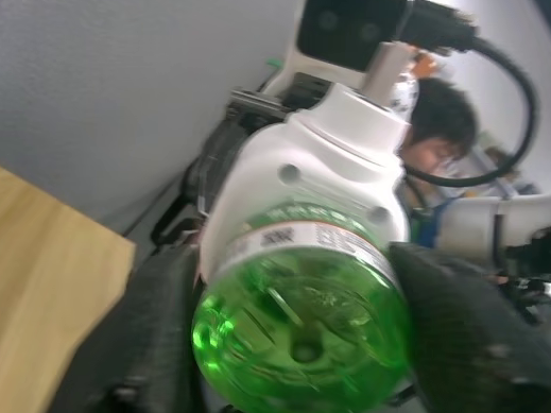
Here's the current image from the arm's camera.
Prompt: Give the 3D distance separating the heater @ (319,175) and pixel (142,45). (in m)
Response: 0.619 metres

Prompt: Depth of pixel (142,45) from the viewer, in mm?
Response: 632 millimetres

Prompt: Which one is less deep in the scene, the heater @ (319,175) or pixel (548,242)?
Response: the heater @ (319,175)

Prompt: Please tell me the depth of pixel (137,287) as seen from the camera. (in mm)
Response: 77 millimetres

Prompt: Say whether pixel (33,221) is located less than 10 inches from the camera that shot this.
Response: no

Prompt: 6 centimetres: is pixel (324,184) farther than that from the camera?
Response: yes

